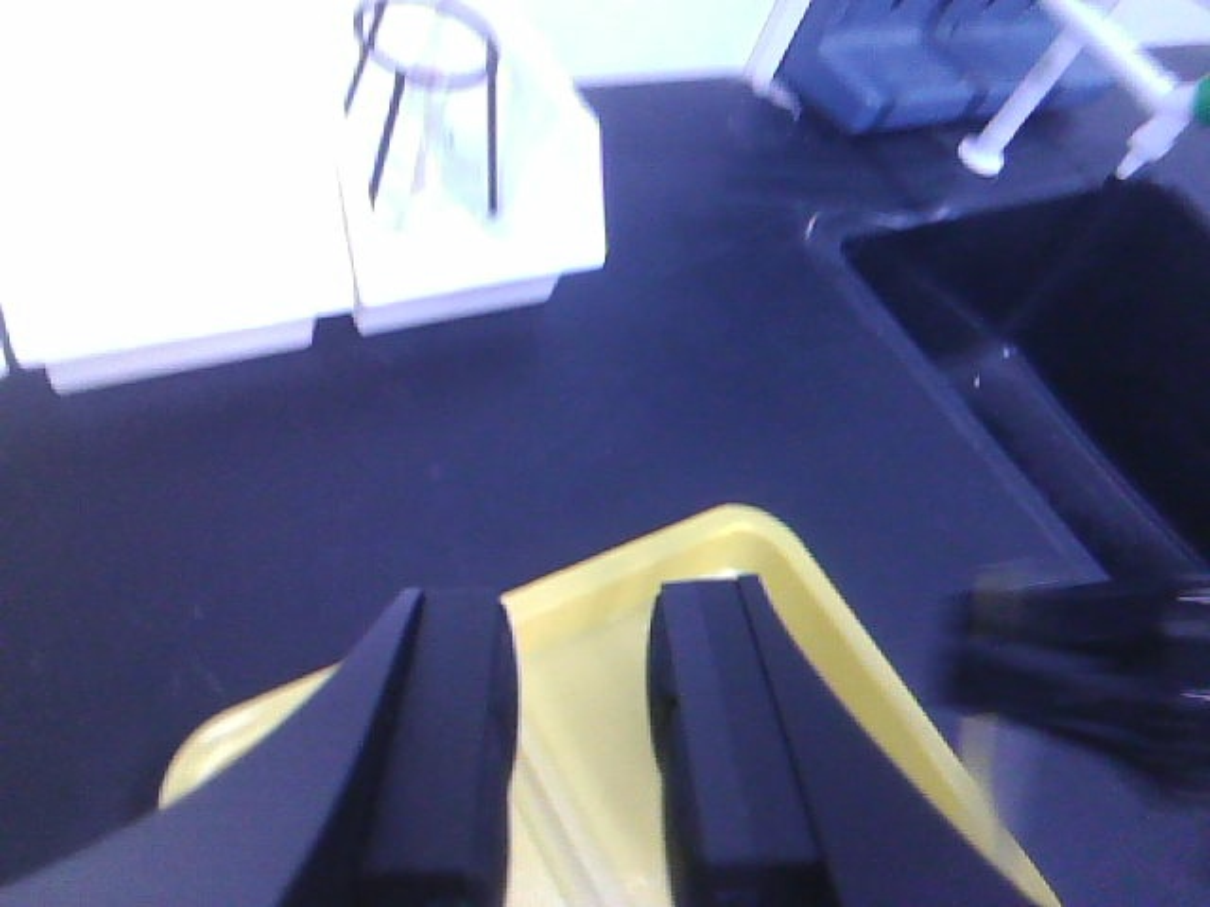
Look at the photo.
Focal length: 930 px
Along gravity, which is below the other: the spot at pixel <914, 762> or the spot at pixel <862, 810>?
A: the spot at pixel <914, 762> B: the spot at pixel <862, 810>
A
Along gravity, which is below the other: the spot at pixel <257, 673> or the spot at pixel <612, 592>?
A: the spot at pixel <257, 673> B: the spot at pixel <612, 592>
A
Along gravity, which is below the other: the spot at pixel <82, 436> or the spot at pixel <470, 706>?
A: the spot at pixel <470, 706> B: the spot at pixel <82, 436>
B
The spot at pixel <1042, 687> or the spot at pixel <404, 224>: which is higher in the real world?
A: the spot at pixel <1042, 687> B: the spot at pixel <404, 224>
A
